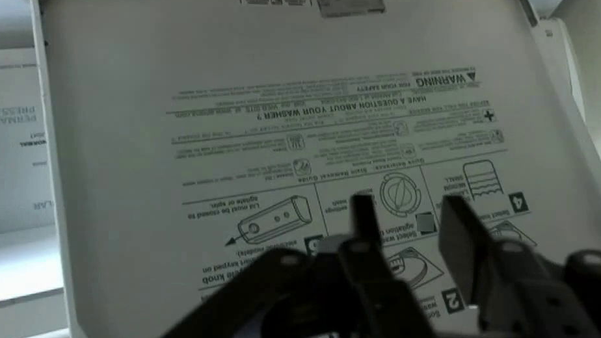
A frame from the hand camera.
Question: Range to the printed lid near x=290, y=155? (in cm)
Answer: 41.6

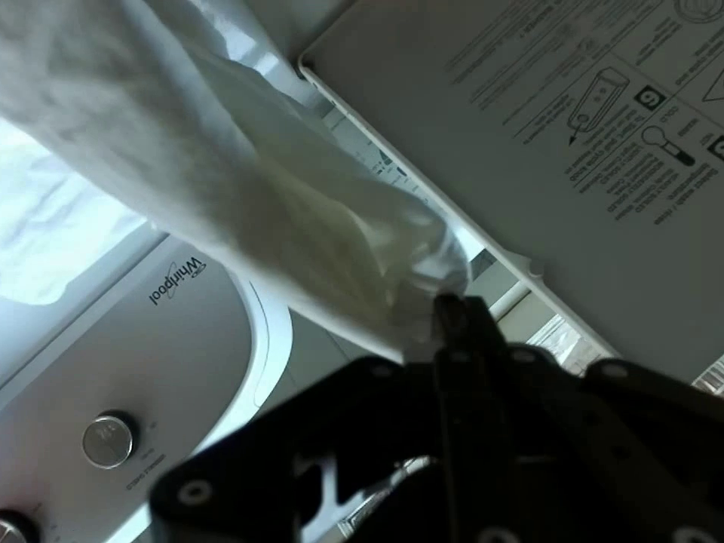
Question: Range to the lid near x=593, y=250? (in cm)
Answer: 43.2

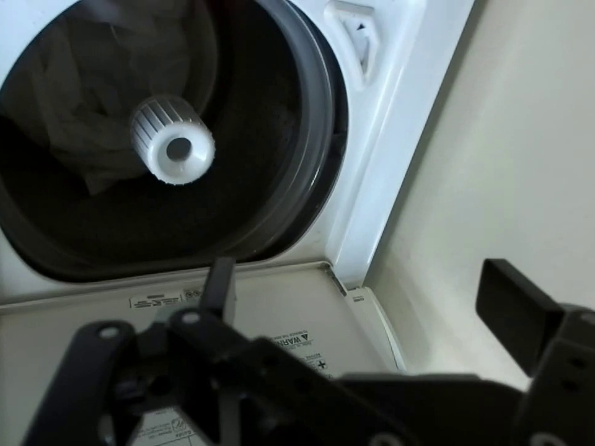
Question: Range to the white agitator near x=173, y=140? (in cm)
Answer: 60.4

